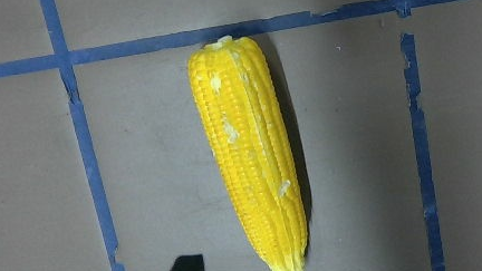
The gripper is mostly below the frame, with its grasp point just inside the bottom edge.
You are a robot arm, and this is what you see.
Question: fingertips to the corn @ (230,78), forward component along the tool axis only? In inches, please. A rough figure will do.
Answer: 6

Question: Lining up with the corn — what's the left/right and up/down move for the gripper? In inches, please. A rough figure will do. Use signs: + is right and down.
Answer: (-3, -2)

